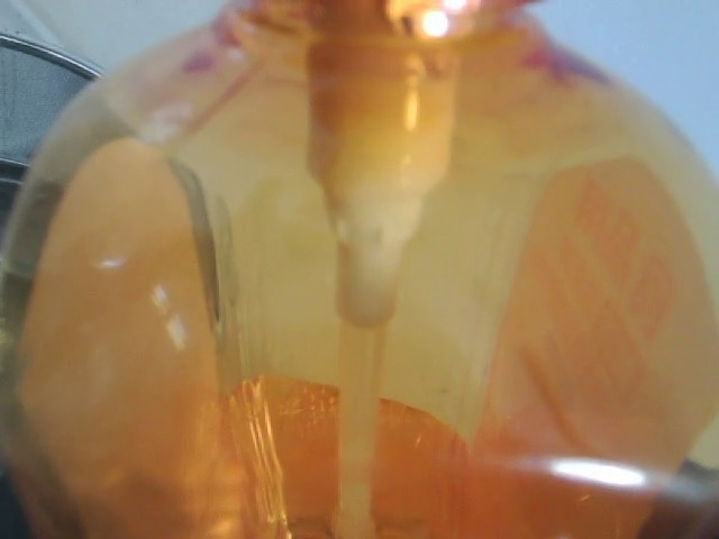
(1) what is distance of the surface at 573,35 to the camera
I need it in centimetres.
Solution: Roughly 37.9 centimetres
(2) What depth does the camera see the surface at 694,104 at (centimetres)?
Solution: Roughly 34.3 centimetres
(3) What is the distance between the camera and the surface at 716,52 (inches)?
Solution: Roughly 12.8 inches
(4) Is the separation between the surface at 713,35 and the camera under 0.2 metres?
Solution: Nope
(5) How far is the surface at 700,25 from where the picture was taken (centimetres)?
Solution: Roughly 32.6 centimetres
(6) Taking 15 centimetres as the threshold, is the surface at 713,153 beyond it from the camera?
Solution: Yep
